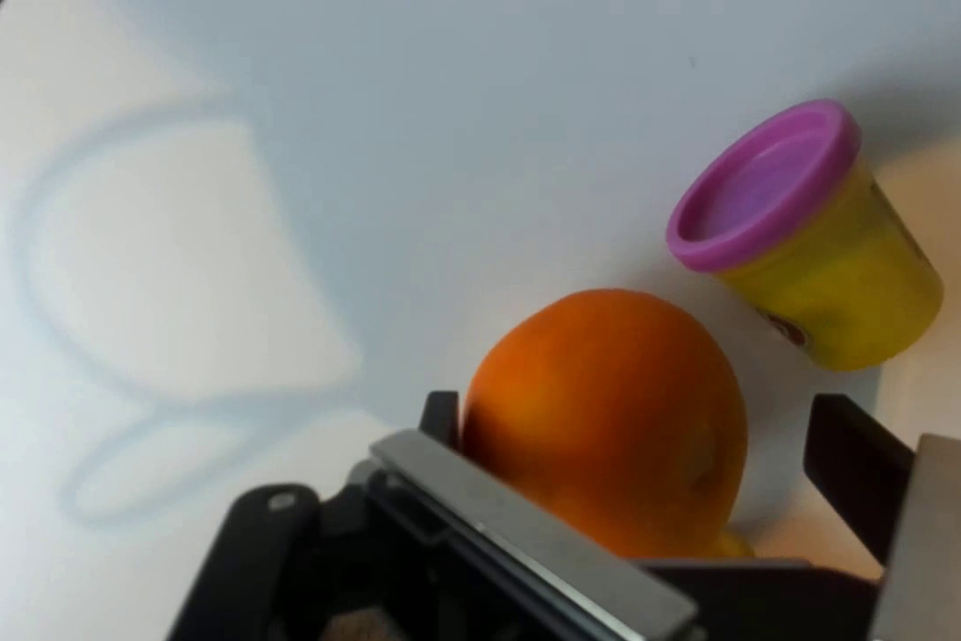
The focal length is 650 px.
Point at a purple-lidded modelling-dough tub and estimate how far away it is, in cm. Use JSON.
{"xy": [831, 257], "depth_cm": 14.7}
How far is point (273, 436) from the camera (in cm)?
22.4
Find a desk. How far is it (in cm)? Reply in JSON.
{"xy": [197, 231], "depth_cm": 20.5}
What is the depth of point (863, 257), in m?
0.149
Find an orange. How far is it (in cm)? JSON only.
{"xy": [609, 383], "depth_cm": 14.7}
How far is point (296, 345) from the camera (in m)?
0.214
